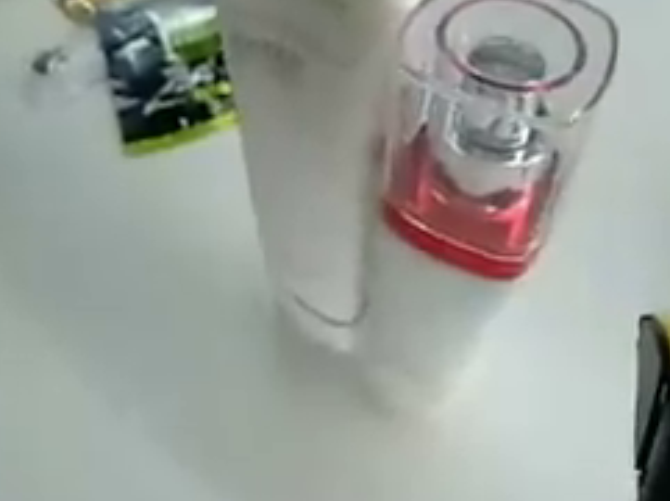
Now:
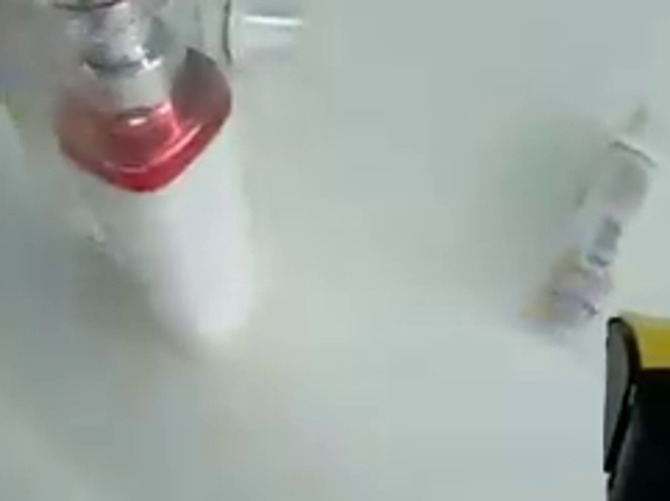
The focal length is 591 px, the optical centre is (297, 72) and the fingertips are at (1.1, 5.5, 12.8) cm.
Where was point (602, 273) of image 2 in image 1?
out of view
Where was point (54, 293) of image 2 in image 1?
[215, 343]
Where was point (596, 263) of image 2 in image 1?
out of view
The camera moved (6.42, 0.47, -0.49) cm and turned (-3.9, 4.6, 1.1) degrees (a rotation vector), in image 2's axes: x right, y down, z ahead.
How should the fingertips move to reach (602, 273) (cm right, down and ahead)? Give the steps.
Same point in image 1: out of view, so can't triangulate
Depth: about 19.7 cm
Right of the camera: about 11.8 cm
Down from the camera: about 7.7 cm
Offset = (right, down, depth) - fingertips = (11.8, 7.7, 19.7) - (1.1, 5.5, 12.8) = (10.7, 2.2, 6.9) cm
Between the fingers? no
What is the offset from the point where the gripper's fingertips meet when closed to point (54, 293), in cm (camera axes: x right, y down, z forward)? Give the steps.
Same point in image 1: (215, 343)
Lens distortion: too large to triangulate
Depth: about 23.1 cm
Right of the camera: about -10.7 cm
Down from the camera: about 9.7 cm
Offset = (right, down, depth) - fingertips = (-10.7, 9.7, 23.1) - (1.1, 5.5, 12.8) = (-11.8, 4.2, 10.3) cm
Between the fingers? no
